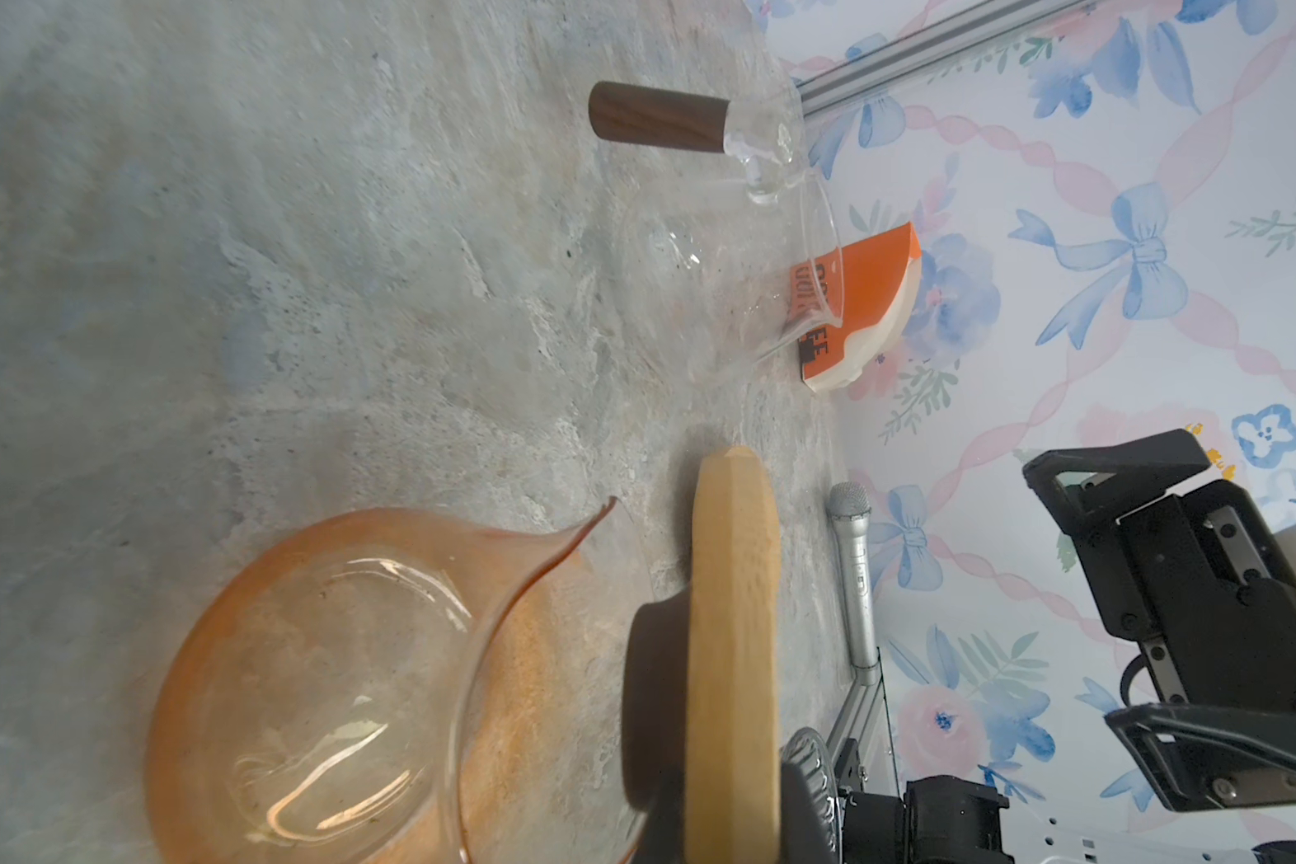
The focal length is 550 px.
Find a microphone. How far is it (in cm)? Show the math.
Pixel: (847, 499)
Opposite edges: (847, 482), (856, 666)
Size in the image = √((856 - 847)² + (666 - 482)²) = 184 px
True size ≈ 21.2 cm
Depth = focal length × true size / size in the image = 550 × 21.2 / 184 = 63.4 cm
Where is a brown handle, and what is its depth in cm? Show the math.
Pixel: (637, 114)
Opposite edges: (589, 108), (724, 126)
Size in the image = √((724 - 589)² + (126 - 108)²) = 136 px
True size ≈ 6.1 cm
Depth = focal length × true size / size in the image = 550 × 6.1 / 136 = 24.7 cm
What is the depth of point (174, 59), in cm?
14.1
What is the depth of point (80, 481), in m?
0.119
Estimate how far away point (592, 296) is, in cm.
28.9
